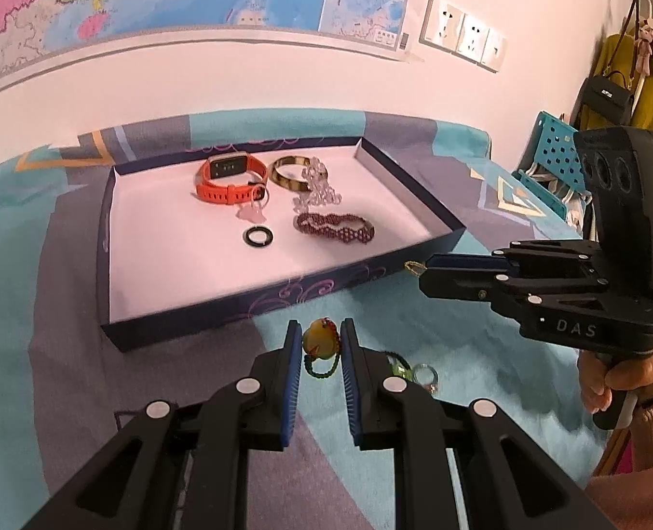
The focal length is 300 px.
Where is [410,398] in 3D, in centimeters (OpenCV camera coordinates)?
(2.3, 3.6, 7.3)

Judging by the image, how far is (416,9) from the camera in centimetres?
30.9

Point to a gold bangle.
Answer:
(290, 170)

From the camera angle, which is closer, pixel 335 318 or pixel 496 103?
pixel 335 318

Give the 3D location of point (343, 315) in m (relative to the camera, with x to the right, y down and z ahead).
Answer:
(0.012, 0.035, 0.204)

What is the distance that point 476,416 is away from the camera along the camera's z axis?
2.53 inches

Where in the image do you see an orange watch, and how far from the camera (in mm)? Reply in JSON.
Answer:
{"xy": [228, 178], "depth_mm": 285}

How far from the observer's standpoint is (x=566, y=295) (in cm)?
10.6

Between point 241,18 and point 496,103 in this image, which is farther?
point 496,103

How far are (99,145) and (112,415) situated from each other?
0.29m

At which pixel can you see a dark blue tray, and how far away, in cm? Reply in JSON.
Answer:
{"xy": [269, 300], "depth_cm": 18.1}

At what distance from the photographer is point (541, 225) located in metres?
0.37

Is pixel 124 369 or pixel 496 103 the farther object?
pixel 496 103

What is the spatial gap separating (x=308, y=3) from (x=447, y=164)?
12.69 inches

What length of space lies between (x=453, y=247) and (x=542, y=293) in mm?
157

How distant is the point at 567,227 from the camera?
40.1 centimetres

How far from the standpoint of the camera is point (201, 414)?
0.234ft

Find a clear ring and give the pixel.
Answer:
[425,376]

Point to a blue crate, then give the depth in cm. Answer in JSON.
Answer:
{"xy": [552, 144], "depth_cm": 64.8}

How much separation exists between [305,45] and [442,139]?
0.33m

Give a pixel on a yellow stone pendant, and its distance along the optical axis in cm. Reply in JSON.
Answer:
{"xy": [320, 338], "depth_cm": 12.1}

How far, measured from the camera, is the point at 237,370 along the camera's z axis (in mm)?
161

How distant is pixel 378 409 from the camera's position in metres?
0.07
